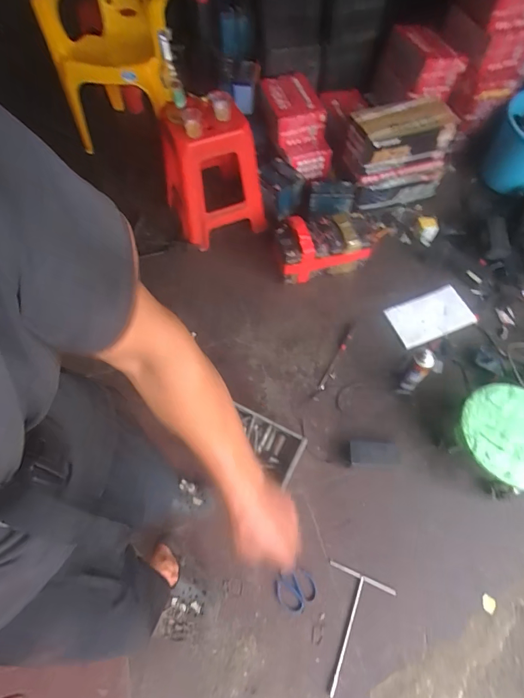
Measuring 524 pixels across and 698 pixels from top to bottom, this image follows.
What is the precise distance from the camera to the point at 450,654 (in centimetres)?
104.4

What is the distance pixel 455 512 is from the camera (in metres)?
1.18

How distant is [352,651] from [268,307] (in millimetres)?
1110

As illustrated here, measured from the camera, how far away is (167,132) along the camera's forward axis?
1.40 metres

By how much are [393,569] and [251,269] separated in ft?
3.79

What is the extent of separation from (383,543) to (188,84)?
2.08 metres

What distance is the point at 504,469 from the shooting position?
1117 millimetres

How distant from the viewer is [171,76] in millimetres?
1272

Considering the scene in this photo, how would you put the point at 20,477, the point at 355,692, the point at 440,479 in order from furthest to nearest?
the point at 440,479 > the point at 355,692 > the point at 20,477

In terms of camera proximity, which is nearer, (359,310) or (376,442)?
(376,442)

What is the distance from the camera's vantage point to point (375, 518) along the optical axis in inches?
46.98

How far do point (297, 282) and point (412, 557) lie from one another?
1019mm

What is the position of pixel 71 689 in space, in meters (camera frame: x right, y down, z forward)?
(-0.490, 0.874, 1.007)

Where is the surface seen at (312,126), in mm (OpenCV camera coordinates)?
(216, -944, 1662)

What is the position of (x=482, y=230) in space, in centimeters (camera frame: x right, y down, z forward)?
(88.3, -47.4, 157.0)

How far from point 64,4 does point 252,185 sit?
1260mm

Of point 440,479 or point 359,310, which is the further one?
point 359,310

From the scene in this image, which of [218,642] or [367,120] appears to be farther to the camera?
[367,120]

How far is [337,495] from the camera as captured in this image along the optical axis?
1.23 m

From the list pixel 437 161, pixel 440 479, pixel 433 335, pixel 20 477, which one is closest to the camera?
pixel 20 477

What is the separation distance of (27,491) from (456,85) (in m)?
2.02

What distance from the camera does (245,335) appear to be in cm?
151.4

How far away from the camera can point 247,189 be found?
5.054 feet
